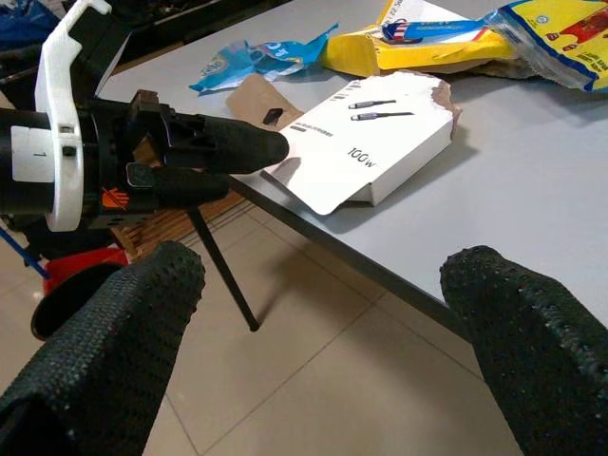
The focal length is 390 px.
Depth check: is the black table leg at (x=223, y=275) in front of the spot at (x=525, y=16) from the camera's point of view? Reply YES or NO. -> NO
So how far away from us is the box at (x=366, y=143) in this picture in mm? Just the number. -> 223
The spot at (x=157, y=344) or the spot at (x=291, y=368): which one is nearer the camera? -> spot at (x=157, y=344)
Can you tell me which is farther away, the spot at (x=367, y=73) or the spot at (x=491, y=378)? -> spot at (x=367, y=73)
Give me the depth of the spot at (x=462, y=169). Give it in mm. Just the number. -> 225
